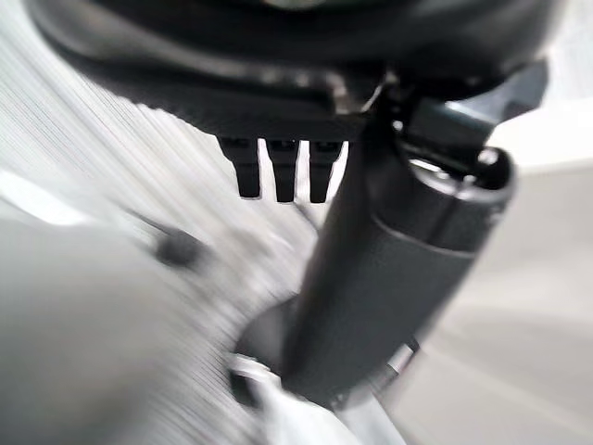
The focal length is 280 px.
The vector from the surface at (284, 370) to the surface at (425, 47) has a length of 0.167 meters.
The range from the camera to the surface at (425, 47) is 0.051 meters.
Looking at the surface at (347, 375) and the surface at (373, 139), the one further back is the surface at (347, 375).
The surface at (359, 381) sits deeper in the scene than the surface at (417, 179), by 0.090 meters.
